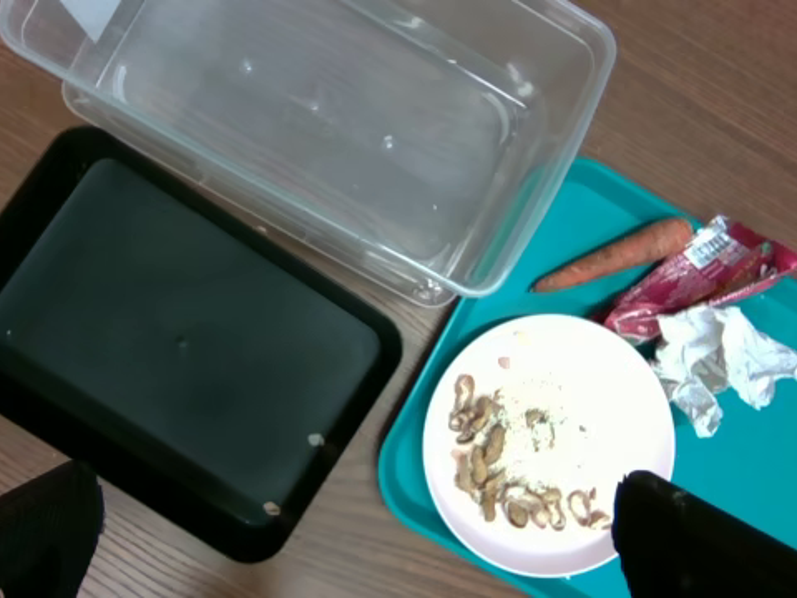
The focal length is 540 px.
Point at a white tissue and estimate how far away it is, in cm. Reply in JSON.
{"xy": [718, 356], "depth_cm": 38.0}
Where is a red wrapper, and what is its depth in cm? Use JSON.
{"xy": [729, 266], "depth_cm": 39.8}
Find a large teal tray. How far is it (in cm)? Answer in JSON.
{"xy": [774, 467], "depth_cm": 42.1}
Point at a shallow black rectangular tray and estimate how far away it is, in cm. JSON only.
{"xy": [128, 323], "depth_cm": 38.0}
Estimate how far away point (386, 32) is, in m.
0.407
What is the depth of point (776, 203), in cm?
43.5
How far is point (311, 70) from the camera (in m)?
0.402
